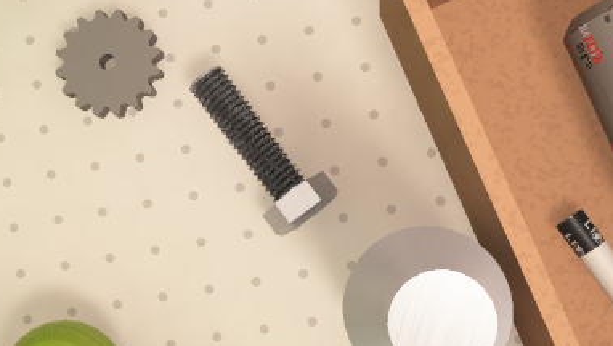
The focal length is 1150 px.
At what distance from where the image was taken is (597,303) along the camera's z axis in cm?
55.1

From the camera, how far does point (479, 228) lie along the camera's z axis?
0.528m

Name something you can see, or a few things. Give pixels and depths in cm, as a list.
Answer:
- gear (93, 60): 56.3 cm
- bottle (427, 309): 32.9 cm
- battery (602, 263): 53.8 cm
- bolt (262, 154): 54.2 cm

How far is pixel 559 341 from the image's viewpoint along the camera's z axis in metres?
0.435

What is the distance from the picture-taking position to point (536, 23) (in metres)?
0.562
